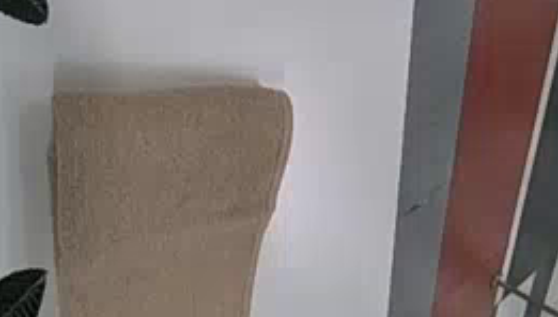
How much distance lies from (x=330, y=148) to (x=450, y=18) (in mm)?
1696

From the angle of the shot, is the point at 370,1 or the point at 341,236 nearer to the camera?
the point at 370,1

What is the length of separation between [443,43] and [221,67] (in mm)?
1802

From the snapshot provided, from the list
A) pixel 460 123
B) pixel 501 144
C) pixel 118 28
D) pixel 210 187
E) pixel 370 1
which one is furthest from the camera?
pixel 501 144

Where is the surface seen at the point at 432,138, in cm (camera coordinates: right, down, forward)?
(67.1, -9.1, 211.5)

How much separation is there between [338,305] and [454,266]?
240.3 cm

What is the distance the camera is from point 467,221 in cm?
263.4

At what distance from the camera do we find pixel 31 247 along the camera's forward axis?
279 millimetres

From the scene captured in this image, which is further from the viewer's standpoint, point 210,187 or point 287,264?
point 287,264

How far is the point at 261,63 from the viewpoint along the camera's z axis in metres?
0.349

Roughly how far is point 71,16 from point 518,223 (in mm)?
3374

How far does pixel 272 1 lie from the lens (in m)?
0.336

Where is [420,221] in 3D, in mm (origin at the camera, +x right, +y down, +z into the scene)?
(662, 298, 2285)

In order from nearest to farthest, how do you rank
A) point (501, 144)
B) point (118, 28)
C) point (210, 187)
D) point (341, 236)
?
point (118, 28)
point (210, 187)
point (341, 236)
point (501, 144)

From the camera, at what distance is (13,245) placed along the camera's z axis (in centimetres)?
27.1

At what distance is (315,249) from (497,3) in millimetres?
2029

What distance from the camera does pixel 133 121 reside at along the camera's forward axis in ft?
0.890

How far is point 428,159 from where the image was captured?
2156 mm

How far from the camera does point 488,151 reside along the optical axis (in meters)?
2.524

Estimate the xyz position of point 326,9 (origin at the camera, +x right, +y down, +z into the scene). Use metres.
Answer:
(0.037, -0.119, 0.372)

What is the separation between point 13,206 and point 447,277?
2756 millimetres

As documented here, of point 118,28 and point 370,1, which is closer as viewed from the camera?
point 118,28

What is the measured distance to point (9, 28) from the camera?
231 millimetres
